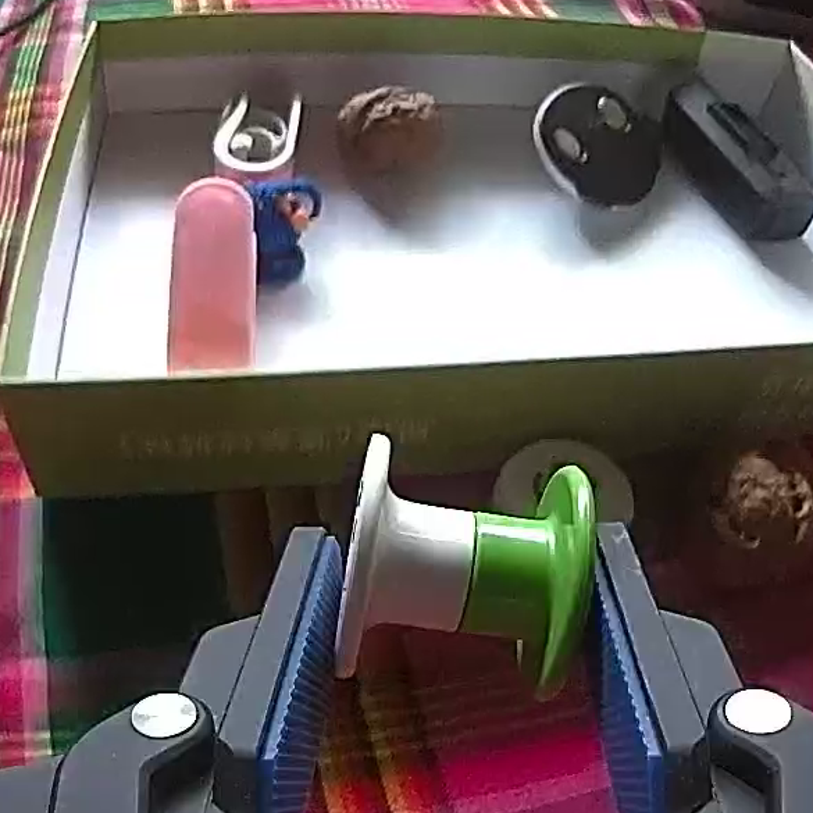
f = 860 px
Question: Looking at the picture, what's the actual width of the walnut near [389, 129]? A rough figure will do.
Answer: 0.03 metres.

Question: Guess how far the pink clip near [213, 224] is from the lens. A rough figure will do.
Answer: 0.18 metres.

Question: Depth estimate for the walnut near [389, 129], please. A rough figure will do.
Answer: 0.23 metres.

